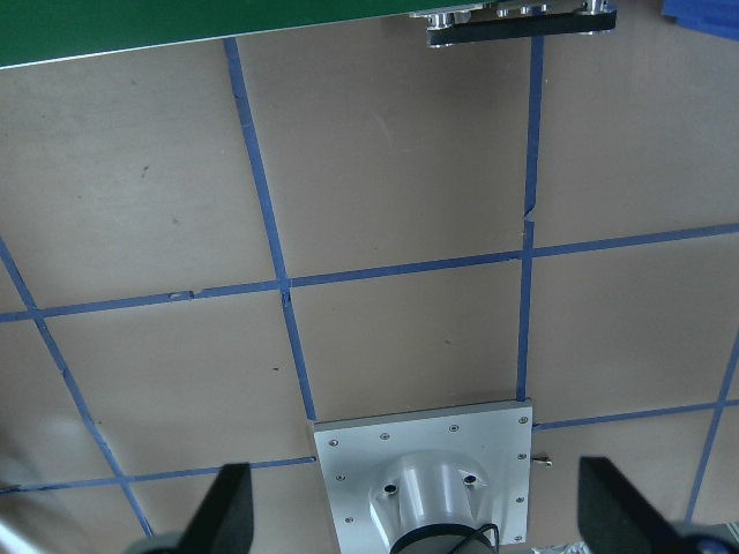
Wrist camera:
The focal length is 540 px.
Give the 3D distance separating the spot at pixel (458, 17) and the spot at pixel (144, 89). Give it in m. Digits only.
0.247
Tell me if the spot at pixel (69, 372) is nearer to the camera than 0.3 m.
no
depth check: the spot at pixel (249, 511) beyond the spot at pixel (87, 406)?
no
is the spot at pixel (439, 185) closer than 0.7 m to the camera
yes
